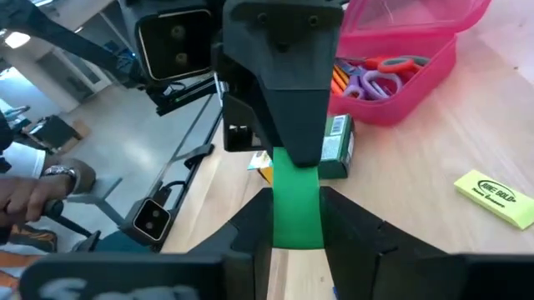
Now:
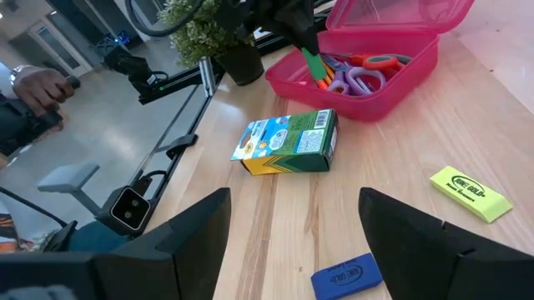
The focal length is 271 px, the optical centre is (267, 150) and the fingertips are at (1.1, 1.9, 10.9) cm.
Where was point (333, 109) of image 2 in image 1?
[349, 115]
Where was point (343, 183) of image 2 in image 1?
[363, 190]
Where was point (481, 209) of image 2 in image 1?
[513, 215]
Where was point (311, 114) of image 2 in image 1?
[327, 120]
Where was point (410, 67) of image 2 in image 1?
[427, 70]
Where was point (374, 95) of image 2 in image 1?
[390, 99]
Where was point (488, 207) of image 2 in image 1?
[520, 212]
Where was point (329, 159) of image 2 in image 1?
[347, 166]
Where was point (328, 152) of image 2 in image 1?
[345, 159]
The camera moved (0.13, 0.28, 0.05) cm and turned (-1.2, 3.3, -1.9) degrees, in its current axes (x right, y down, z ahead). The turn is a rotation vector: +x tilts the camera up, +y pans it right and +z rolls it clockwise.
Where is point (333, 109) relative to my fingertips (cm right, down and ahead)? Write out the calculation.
In image 1: (349, 115)
Lens distortion: small
Corrected for the turn = (349, 115) rotated by (1.2, -3.3, 1.9) degrees = (334, 112)
Disparity in y = 112 − 109 = 3 px, too small to triangulate
Depth by eye ≈ 30.8 cm
Right of the camera = (x − centre x) × depth / focal length = (333 − 267) × 30.8 / 271 = 7.5 cm
Down from the camera = (y − centre y) × depth / focal length = (109 − 150) × 30.8 / 271 = -4.7 cm
From the fingertips = (right, down, depth) − fingertips = (7.5, -4.7, 30.8) − (1.1, 1.9, 10.9) = (6.4, -6.6, 19.9) cm
Is that point where the fingertips would close? no
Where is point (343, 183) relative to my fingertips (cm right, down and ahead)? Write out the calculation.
In image 1: (363, 190)
Lens distortion: small
Corrected for the turn = (363, 190) rotated by (1.2, -3.3, 1.9) degrees = (344, 186)
Disparity in y = 186 − 183 = 3 px, too small to triangulate
Depth by eye ≈ 26.0 cm
Right of the camera = (x − centre x) × depth / focal length = (343 − 267) × 26.0 / 271 = 7.3 cm
Down from the camera = (y − centre y) × depth / focal length = (183 − 150) × 26.0 / 271 = 3.2 cm
From the fingertips = (right, down, depth) − fingertips = (7.3, 3.2, 26.0) − (1.1, 1.9, 10.9) = (6.2, 1.3, 15.1) cm
Is that point where the fingertips would close? no
